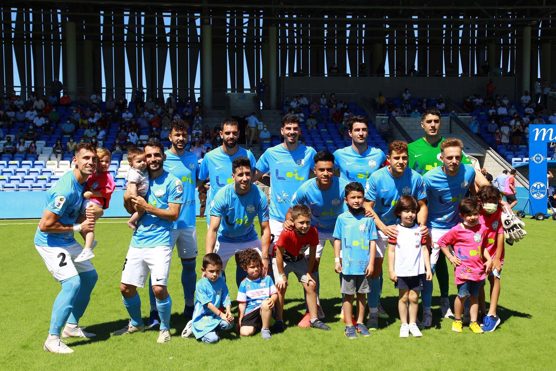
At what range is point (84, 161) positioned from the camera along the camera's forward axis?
16.1 feet

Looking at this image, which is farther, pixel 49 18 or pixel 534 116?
pixel 49 18

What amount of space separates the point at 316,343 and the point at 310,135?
18369mm

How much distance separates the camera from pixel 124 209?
1722 cm

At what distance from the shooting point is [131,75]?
31562 mm

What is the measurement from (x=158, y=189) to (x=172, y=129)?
3.37 ft

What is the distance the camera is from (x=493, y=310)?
5.51 meters

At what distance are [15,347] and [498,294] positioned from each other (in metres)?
5.09

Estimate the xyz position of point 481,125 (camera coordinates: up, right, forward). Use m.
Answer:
(3.01, 10.18, 25.08)

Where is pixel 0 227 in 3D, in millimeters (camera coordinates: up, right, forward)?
(-1192, -7801, 14070)

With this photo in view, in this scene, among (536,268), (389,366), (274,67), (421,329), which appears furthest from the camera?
(274,67)

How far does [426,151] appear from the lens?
602 centimetres

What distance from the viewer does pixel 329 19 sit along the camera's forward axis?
84.1 feet

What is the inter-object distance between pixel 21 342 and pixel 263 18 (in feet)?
76.7

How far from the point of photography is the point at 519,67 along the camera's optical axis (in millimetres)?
33281

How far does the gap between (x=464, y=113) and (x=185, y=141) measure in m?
22.8

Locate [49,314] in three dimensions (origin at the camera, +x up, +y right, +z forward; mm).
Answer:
(-1580, -2794, 6117)

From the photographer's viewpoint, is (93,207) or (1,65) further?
(1,65)

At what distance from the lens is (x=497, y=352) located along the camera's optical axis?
189 inches

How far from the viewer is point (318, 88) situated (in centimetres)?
2805

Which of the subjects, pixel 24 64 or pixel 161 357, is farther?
pixel 24 64

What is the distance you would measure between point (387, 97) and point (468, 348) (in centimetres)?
2463

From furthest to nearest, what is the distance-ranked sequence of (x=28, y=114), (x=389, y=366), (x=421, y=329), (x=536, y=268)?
(x=28, y=114)
(x=536, y=268)
(x=421, y=329)
(x=389, y=366)
